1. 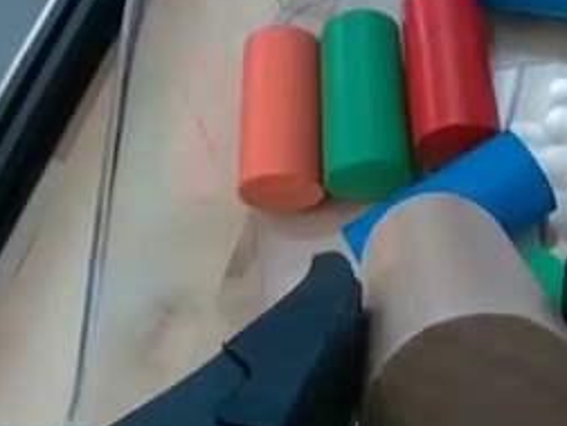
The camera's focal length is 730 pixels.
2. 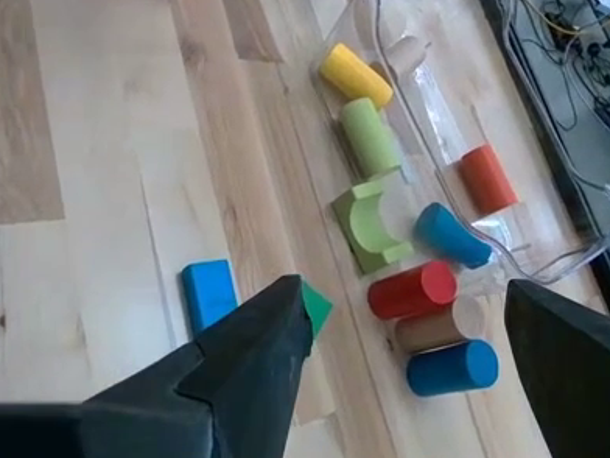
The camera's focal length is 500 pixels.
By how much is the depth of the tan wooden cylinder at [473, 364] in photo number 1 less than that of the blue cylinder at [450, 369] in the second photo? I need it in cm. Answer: 24.4 cm.
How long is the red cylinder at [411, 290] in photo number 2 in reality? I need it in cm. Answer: 6.6 cm.
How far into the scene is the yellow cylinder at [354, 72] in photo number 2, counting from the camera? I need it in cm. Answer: 40.1 cm.
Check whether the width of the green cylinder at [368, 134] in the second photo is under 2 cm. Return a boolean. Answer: False
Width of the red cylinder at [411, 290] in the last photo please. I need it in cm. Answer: 3.3 cm.
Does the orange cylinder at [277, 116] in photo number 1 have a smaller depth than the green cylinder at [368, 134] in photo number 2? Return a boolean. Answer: True
